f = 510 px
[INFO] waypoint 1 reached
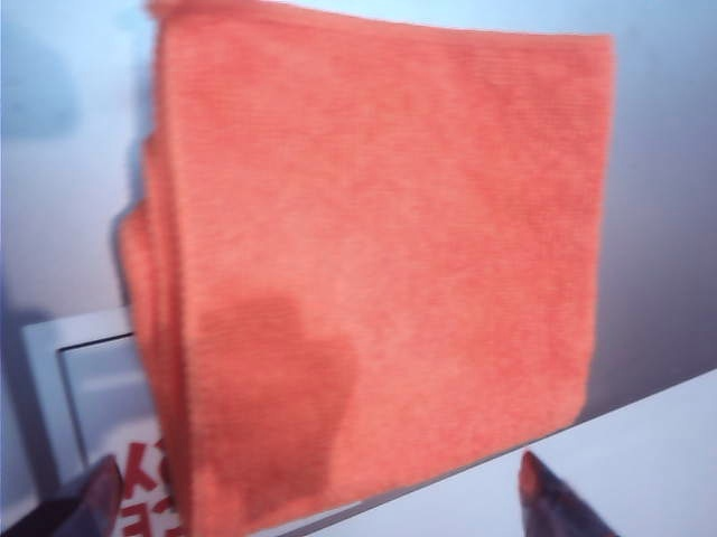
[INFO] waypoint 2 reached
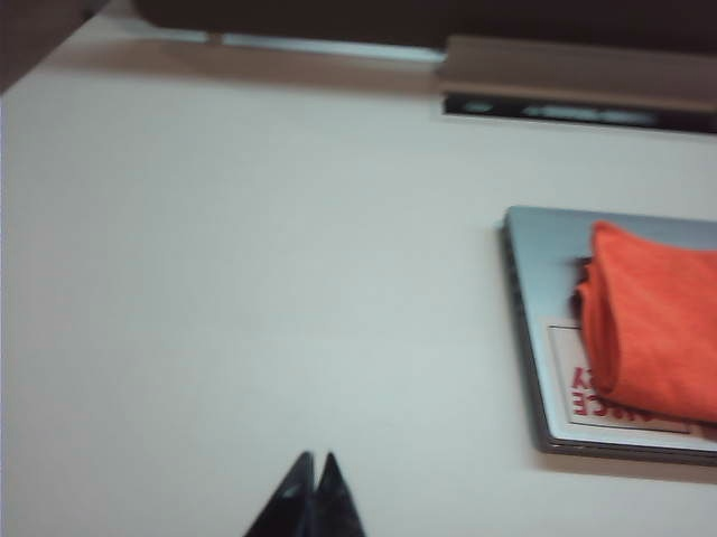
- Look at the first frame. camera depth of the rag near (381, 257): 0.162 metres
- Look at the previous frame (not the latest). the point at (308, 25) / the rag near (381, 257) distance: 0.070 metres
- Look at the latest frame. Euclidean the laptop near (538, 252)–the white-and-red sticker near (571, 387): 0.129 metres
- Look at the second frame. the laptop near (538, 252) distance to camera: 0.425 metres
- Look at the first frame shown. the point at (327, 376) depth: 0.152 metres
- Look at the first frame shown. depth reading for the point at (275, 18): 0.135 metres
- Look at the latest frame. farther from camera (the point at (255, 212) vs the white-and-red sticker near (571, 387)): the point at (255, 212)
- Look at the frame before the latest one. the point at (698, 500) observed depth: 0.303 metres
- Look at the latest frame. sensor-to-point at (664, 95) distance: 0.683 metres
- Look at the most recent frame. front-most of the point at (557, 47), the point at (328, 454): the point at (328, 454)
